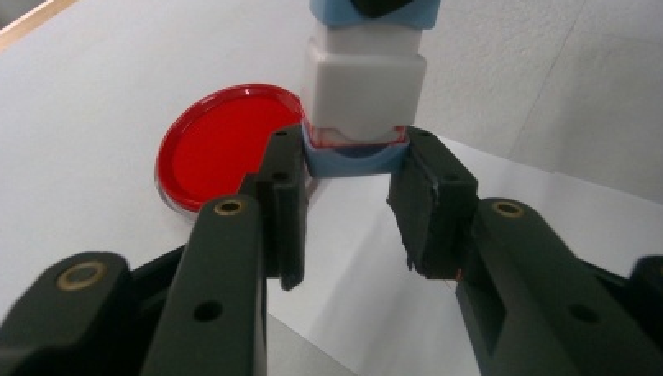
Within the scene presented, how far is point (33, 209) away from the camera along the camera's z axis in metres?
0.185

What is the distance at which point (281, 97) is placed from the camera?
17.7 cm

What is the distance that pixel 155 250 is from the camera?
15.7cm

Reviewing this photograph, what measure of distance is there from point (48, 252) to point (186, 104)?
0.343 feet

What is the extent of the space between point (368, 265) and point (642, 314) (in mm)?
87

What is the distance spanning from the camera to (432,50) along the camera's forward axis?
0.199m

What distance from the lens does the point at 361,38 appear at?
76 millimetres

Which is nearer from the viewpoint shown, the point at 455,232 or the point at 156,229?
the point at 455,232

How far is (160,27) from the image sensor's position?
0.883 ft

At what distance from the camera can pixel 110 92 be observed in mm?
232

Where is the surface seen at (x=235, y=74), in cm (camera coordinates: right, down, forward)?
(-5.9, -7.0, 21.9)

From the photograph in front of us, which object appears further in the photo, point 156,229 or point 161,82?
point 161,82

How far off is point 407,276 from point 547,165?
0.247 ft

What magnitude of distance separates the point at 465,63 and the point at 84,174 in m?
0.215

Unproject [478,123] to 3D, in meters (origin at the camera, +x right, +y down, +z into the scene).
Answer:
(0.068, -0.029, 0.165)

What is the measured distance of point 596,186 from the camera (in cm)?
13.8

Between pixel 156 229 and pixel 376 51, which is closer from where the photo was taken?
pixel 376 51
